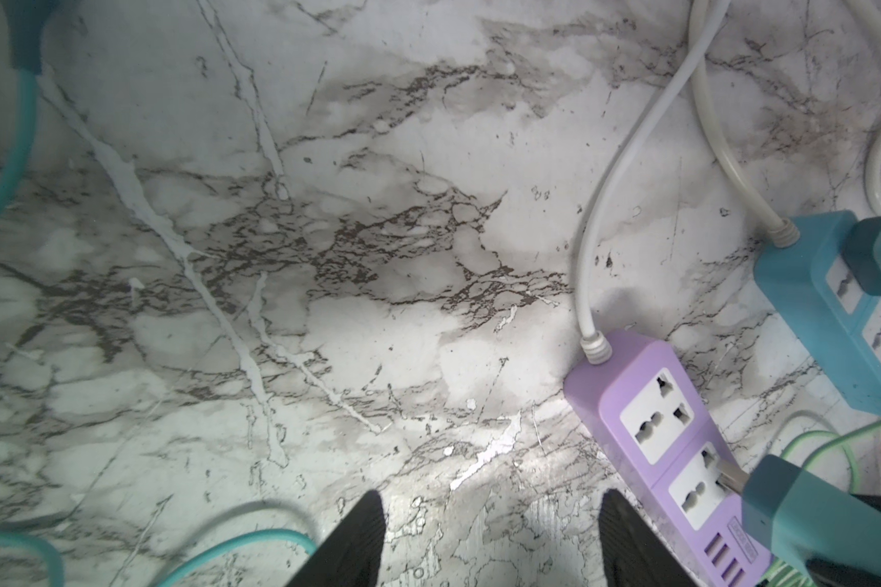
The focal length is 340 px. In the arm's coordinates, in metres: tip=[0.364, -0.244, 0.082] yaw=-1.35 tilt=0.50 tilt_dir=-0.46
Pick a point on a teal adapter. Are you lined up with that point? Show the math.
Teal adapter: pixel (803, 519)
Going straight down, the gripper lands at: (435, 416)
Error right in the image ~ 0.123 m
Error up in the image ~ -0.024 m
Image right, in the arm's axes = (cos(yaw), sin(yaw)) = (cos(-1.35), sin(-1.35)) = (0.219, -0.976)
Image up, in the arm's axes = (-sin(yaw), cos(yaw)) = (0.976, 0.219)
Move = error right * image right + error up * image up = 0.123 * (0.219, -0.976) + (-0.024) * (0.976, 0.219) = (0.004, -0.125) m
Target = tip + move = (0.364, -0.244) + (0.004, -0.125) = (0.368, -0.369) m
Distance to move = sqrt(0.004**2 + (-0.125)**2) = 0.125 m
Lined up (within 0.02 m)? 0.125 >= 0.02, so no
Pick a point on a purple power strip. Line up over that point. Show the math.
Purple power strip: pixel (728, 559)
Going straight down, the gripper lands at: (435, 416)
Error right in the image ~ 0.151 m
Error up in the image ~ -0.081 m
Image right, in the arm's axes = (cos(yaw), sin(yaw)) = (cos(-1.35), sin(-1.35)) = (0.219, -0.976)
Image up, in the arm's axes = (-sin(yaw), cos(yaw)) = (0.976, 0.219)
Move = error right * image right + error up * image up = 0.151 * (0.219, -0.976) + (-0.081) * (0.976, 0.219) = (-0.046, -0.165) m
Target = tip + move = (0.364, -0.244) + (-0.046, -0.165) = (0.318, -0.409) m
Distance to move = sqrt((-0.046)**2 + (-0.165)**2) = 0.171 m
Lined up to begin with (within 0.02 m)? 0.171 >= 0.02, so no
